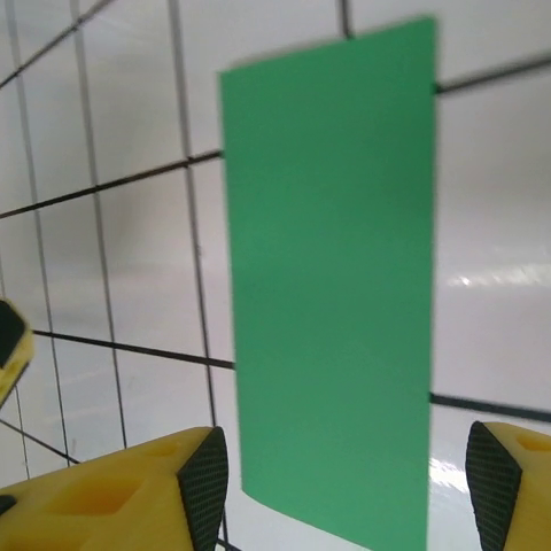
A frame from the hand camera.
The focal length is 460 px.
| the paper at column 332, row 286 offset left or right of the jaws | left by 0.004 m |
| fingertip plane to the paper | 0.089 m |
